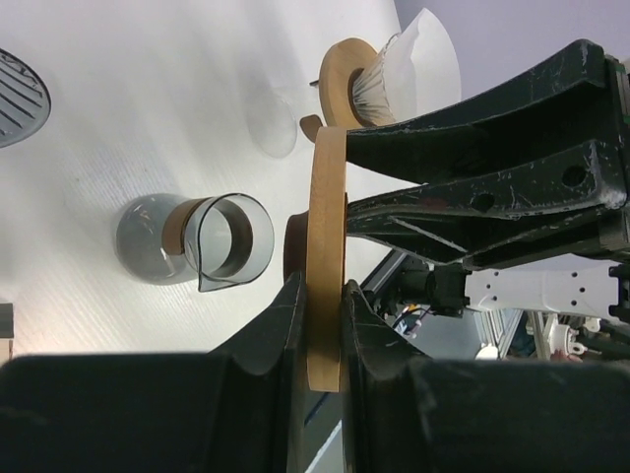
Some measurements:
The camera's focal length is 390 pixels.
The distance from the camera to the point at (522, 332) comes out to 1304 mm.
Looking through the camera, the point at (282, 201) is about 503 mm away.
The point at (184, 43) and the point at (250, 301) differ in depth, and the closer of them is the point at (184, 43).
